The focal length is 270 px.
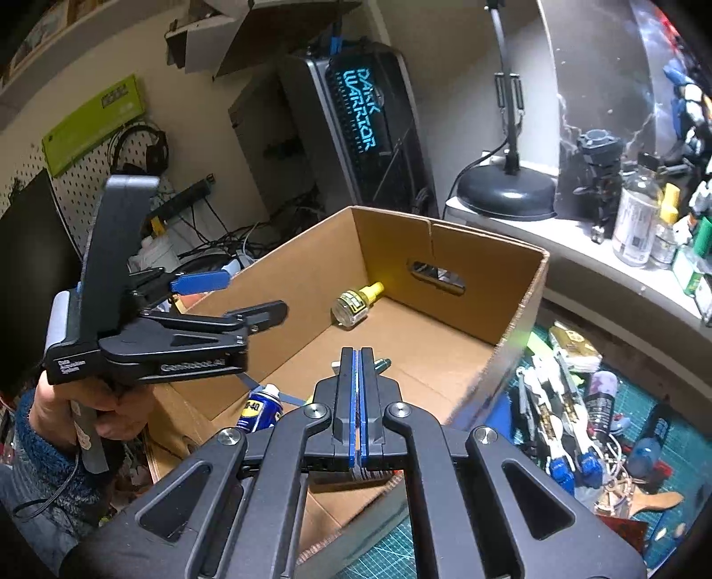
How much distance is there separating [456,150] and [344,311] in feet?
1.21

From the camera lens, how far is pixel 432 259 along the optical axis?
31.5 cm

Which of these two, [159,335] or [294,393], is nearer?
[159,335]

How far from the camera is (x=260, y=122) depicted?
18.36 inches

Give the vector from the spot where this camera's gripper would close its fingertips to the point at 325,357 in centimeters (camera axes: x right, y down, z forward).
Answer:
(-4.0, 6.2, 24.4)

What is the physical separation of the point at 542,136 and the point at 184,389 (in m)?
0.61

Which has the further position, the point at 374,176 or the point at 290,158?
the point at 290,158

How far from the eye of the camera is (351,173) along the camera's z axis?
14.39 inches

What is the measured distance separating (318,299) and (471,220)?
23.1 cm

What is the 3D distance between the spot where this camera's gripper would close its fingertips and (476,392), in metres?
0.07

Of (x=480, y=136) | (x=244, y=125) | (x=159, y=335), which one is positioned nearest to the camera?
(x=159, y=335)

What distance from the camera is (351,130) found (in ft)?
1.10

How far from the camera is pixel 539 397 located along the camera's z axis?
0.20 m

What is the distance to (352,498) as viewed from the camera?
0.692 feet

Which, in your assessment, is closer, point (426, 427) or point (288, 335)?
point (426, 427)

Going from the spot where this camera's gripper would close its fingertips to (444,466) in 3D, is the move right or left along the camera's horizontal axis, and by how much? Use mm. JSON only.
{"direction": "right", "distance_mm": 20}

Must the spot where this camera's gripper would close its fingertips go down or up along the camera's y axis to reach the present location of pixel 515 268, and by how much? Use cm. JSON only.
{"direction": "up", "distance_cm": 5.4}

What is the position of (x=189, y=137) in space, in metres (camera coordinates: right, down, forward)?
(-0.501, -0.455, 0.638)

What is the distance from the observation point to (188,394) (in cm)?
28.6

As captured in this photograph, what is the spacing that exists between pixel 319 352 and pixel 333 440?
0.32 metres

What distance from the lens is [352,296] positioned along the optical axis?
387 mm

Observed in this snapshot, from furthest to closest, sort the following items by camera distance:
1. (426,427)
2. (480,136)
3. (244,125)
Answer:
(244,125), (480,136), (426,427)

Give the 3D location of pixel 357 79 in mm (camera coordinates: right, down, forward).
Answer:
(5, -288, 303)

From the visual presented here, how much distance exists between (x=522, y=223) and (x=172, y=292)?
36.0cm

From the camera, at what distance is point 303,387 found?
0.34m

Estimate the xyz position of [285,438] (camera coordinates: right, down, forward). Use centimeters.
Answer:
(-1.8, 4.1, 6.5)

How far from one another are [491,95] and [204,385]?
2.001 feet
